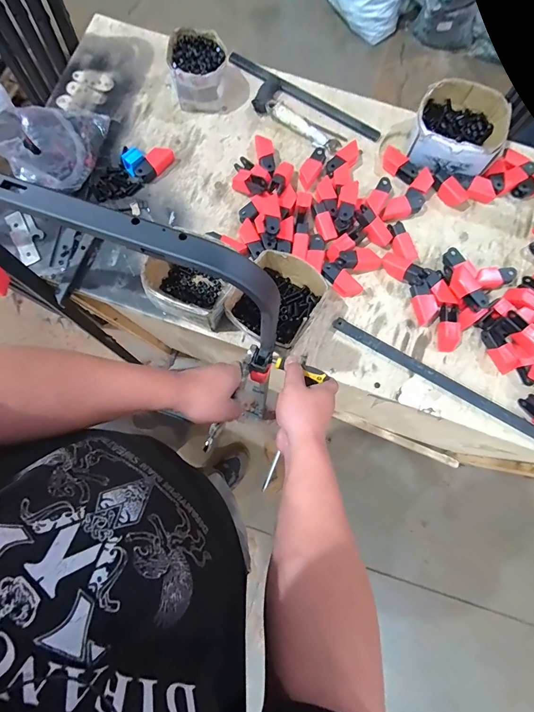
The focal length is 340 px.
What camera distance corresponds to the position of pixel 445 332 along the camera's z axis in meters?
0.65

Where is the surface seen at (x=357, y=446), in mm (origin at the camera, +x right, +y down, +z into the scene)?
(363, 363, 1386)

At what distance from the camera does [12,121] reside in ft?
2.18

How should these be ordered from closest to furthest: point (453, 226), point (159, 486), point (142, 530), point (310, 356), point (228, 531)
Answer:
1. point (142, 530)
2. point (159, 486)
3. point (228, 531)
4. point (310, 356)
5. point (453, 226)

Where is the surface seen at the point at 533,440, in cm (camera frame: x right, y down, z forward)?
(48.9, 15.6, 63.1)

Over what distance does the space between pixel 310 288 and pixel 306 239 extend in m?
0.10

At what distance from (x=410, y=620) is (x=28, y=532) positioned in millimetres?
1748

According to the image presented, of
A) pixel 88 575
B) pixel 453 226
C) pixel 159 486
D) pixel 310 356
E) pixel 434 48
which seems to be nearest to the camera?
pixel 88 575

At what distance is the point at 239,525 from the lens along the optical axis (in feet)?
2.27

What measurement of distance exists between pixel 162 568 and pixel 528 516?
1.59 m

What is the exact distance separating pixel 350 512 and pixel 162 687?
136.9cm

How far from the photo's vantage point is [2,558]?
20.8 centimetres

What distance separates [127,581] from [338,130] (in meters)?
0.88

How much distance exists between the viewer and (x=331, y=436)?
139.1 centimetres

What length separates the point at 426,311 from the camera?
25.81 inches

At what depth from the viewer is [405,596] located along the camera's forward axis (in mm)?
1489

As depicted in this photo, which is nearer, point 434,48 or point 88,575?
point 88,575

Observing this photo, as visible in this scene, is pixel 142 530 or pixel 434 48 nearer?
pixel 142 530

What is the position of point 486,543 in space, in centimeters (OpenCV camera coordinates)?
(88.8, 75.6, 138.8)

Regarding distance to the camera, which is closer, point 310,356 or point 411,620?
point 310,356

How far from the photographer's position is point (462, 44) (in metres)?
1.99

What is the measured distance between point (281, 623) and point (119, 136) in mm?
900

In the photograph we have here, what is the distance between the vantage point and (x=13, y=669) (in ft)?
0.59
